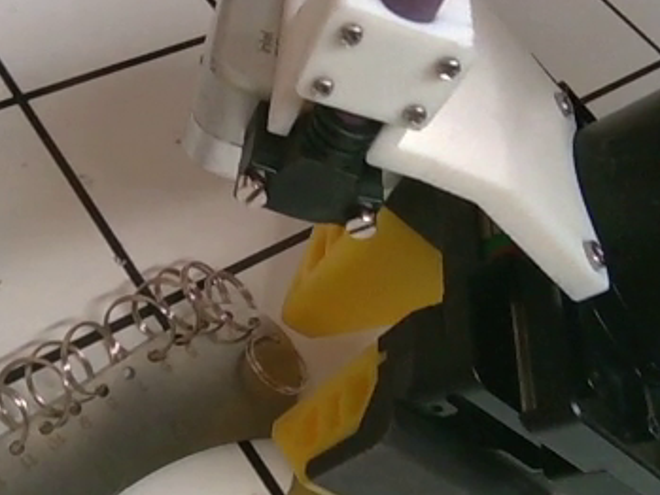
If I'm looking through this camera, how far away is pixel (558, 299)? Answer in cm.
14.1 centimeters.
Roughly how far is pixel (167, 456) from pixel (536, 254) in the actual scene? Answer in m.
0.131 meters.
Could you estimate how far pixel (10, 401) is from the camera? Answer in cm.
21.1 centimeters.
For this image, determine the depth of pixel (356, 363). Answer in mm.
175 millimeters.
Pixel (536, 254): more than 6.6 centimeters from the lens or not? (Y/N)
Y.
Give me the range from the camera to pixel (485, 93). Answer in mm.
137 millimeters.
